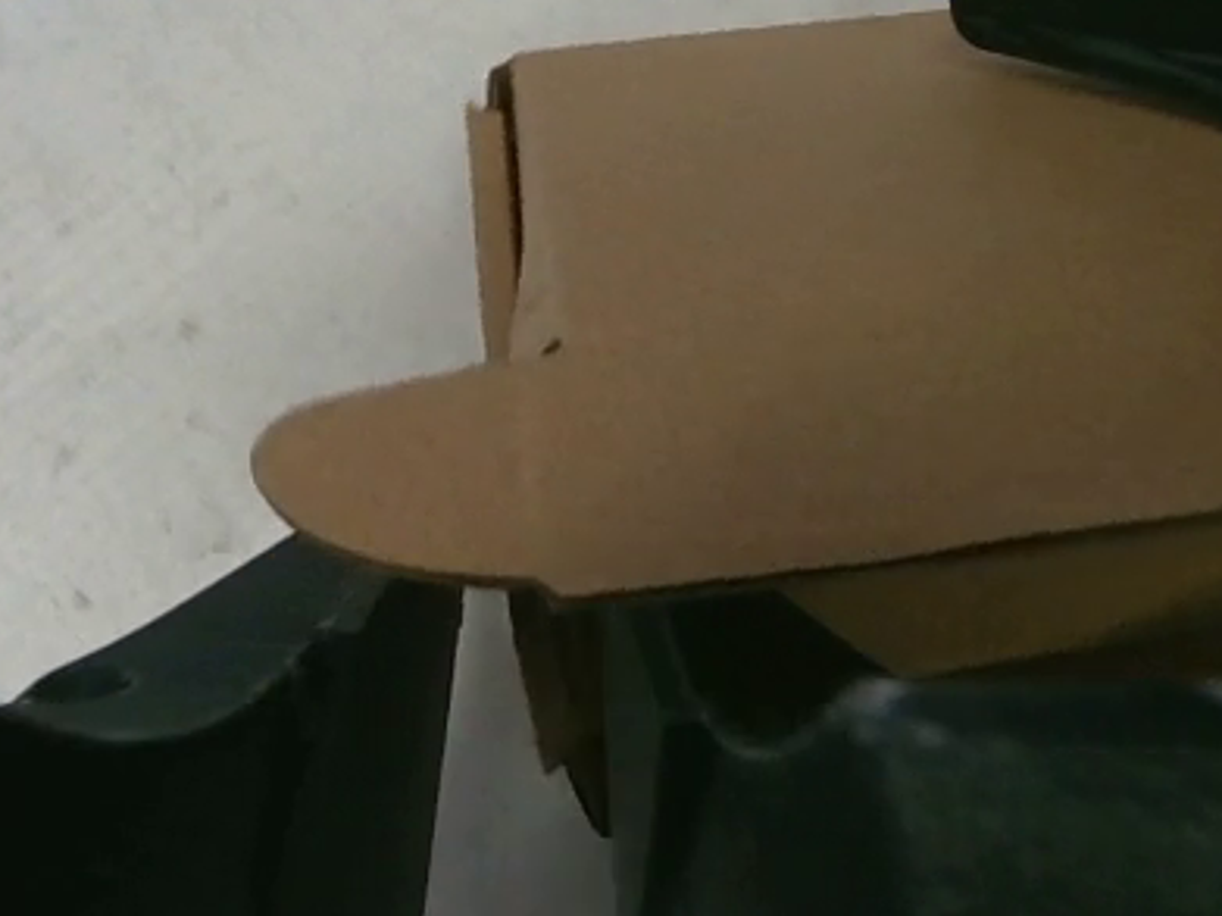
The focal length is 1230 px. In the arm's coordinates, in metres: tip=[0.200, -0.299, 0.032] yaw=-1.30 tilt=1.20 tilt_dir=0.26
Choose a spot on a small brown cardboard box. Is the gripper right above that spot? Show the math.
Small brown cardboard box: pixel (892, 320)
Going straight down, the gripper lands at: (527, 458)
Error right in the image ≈ 0.031 m
Error up in the image ≈ 0.000 m
Image right, in the arm's axes = (cos(yaw), sin(yaw)) = (cos(-1.30), sin(-1.30)) = (0.267, -0.964)
Image up, in the arm's axes = (-sin(yaw), cos(yaw)) = (0.964, 0.267)
Move = error right × image right + error up × image up = 0.031 × (0.267, -0.964) + 0.000 × (0.964, 0.267) = (0.008, -0.030) m
Target = tip + move = (0.200, -0.299) + (0.008, -0.030) = (0.208, -0.329) m
Length of the move = √(0.008² + (-0.030)²) = 0.031 m
Lined up (within 0.02 m)? 0.031 ≥ 0.02, so no
